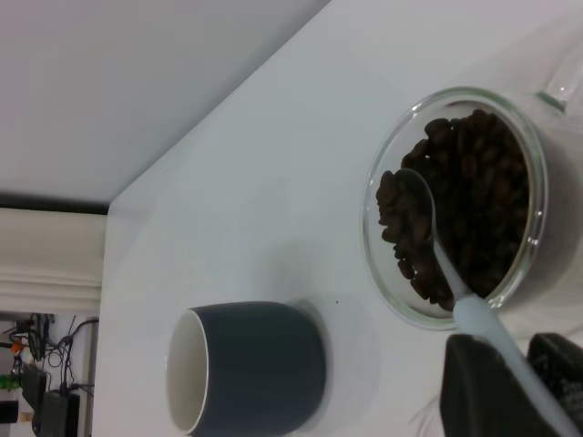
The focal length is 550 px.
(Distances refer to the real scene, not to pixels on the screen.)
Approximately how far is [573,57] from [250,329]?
23.2 centimetres

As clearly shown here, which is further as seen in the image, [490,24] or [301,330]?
[301,330]

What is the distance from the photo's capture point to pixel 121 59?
1.736 feet

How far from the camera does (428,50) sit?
324mm

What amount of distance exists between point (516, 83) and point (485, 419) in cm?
22.2

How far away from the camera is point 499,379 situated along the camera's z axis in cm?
10.2

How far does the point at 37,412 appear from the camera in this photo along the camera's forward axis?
1.572 metres

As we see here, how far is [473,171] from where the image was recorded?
0.206m

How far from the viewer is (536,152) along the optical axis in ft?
0.567

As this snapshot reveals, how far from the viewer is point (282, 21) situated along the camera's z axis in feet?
1.537

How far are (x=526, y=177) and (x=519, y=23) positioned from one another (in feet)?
0.426

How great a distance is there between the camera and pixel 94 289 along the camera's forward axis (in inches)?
37.11

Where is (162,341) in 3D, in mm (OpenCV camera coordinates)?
(-146, 140, 655)

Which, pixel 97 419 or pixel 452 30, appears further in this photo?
pixel 97 419

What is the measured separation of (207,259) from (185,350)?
0.607ft

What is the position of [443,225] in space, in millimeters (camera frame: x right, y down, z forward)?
(60, 1, 212)

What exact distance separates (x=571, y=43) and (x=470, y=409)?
212 millimetres

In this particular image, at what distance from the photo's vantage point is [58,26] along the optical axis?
483mm

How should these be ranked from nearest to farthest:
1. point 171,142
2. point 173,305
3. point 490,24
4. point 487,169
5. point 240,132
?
1. point 487,169
2. point 490,24
3. point 240,132
4. point 173,305
5. point 171,142

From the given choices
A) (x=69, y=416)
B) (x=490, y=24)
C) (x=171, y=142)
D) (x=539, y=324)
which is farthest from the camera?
(x=69, y=416)

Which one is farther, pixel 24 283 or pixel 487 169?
pixel 24 283

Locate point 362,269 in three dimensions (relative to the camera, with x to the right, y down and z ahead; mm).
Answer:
(48, 30, 354)

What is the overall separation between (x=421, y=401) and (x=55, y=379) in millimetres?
1471
